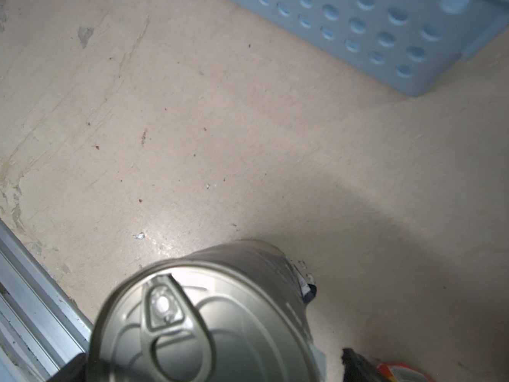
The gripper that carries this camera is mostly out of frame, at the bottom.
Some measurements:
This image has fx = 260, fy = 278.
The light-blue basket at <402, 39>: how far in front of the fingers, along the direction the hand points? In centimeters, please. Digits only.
7.9
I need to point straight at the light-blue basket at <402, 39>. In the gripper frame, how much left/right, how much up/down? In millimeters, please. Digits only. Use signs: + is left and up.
-84, 106
